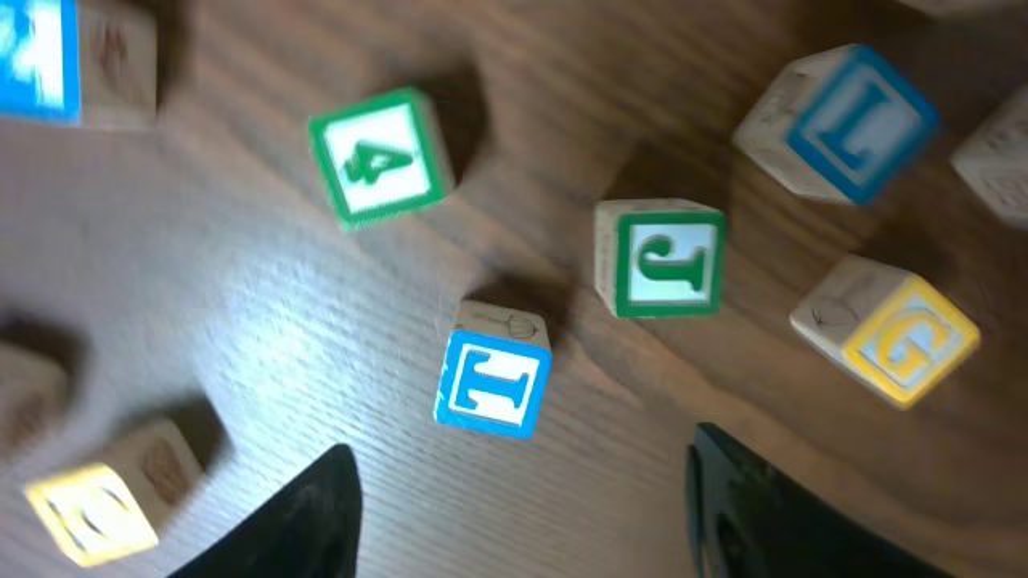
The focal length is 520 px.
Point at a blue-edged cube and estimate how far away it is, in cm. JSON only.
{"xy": [840, 122], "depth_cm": 13.6}
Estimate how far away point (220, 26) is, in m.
0.15
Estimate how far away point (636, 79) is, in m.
0.16
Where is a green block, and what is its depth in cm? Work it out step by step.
Position in the image: (376, 143)
Edge pixels: (363, 103), (400, 214)
Size in pixels = √((400 − 363)² + (214 − 103)²) = 117 px
Real size ≈ 3.0 cm
Distance = focal length × real size ÷ size in pixels = 520 × 3.0 ÷ 117 = 13.3 cm
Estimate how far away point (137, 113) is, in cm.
15.3
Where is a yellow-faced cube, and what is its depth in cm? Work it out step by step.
Position in the image: (876, 318)
Edge pixels: (849, 369), (925, 282)
Size in pixels = √((925 − 849)² + (369 − 282)²) = 116 px
Real size ≈ 3.2 cm
Distance = focal length × real size ÷ size in pixels = 520 × 3.2 ÷ 116 = 14.3 cm
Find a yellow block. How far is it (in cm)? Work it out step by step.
Position in the image: (916, 337)
Edge pixels: (871, 383), (951, 303)
Size in pixels = √((951 − 871)² + (383 − 303)²) = 113 px
Real size ≈ 3.1 cm
Distance = focal length × real size ÷ size in pixels = 520 × 3.1 ÷ 113 = 14.3 cm
